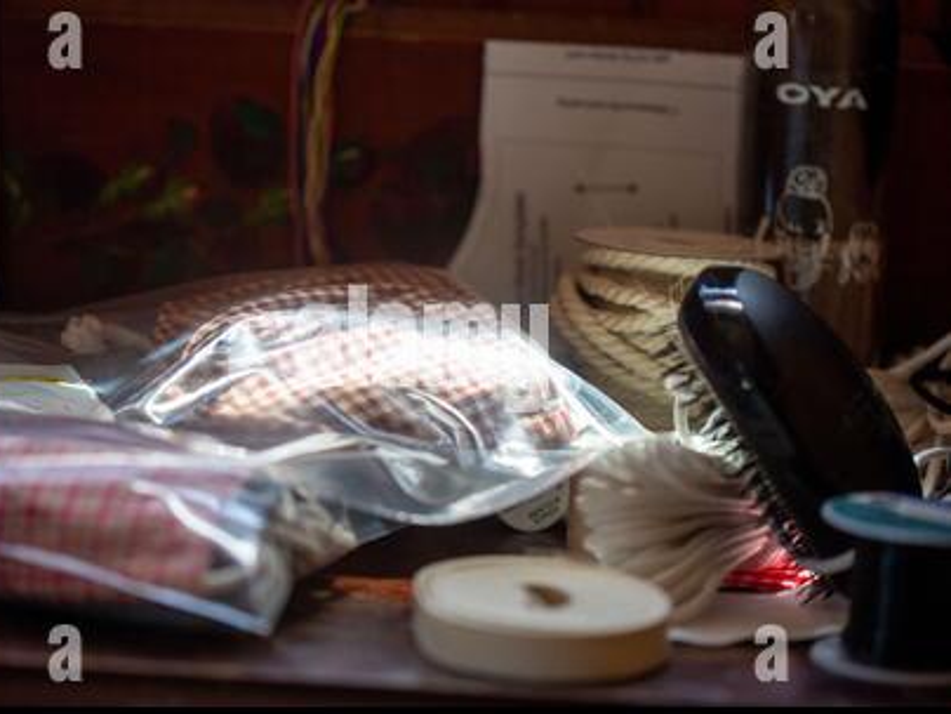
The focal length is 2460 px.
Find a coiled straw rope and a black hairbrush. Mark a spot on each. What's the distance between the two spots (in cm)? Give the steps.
Coiled straw rope: at (639, 307), depth ~ 91.1 cm
Black hairbrush: at (785, 408), depth ~ 77.1 cm
Offset across the image ~ 4.9 cm
Depth offset = 91.1 - 77.1 = 14.0 cm
Total distance = sqrt(offset across the image**2 + depth offset**2) = sqrt(4.9**2 + 14.0**2) = 14.8 cm
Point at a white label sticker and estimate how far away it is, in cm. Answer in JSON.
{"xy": [41, 389], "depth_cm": 87.3}
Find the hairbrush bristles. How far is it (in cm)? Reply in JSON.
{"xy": [735, 458], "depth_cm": 81.4}
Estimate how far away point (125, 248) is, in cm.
103.0
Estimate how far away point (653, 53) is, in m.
1.03
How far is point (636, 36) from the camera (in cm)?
103.1
